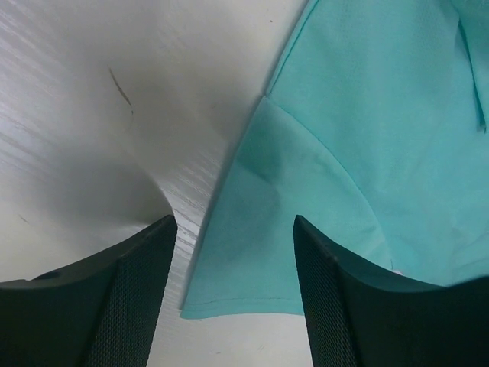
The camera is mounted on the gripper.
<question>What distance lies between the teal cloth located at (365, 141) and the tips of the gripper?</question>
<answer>Roughly 8.9 cm.</answer>
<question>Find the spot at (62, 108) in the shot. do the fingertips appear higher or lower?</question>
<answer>Lower.</answer>
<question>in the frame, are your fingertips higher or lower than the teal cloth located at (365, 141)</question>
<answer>Lower.</answer>
